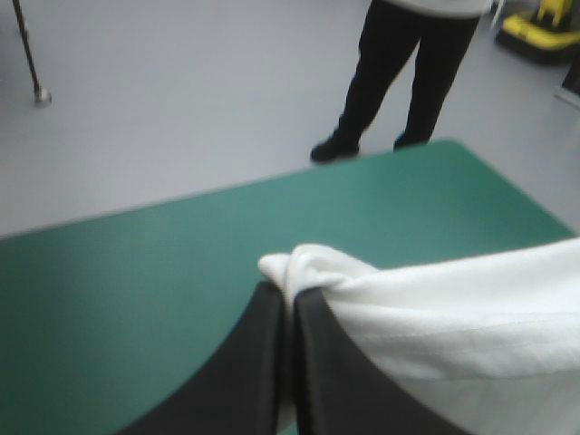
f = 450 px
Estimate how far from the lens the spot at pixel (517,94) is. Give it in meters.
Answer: 2.77 m
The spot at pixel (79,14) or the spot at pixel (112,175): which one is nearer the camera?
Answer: the spot at pixel (112,175)
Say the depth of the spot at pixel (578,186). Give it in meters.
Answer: 2.12 m
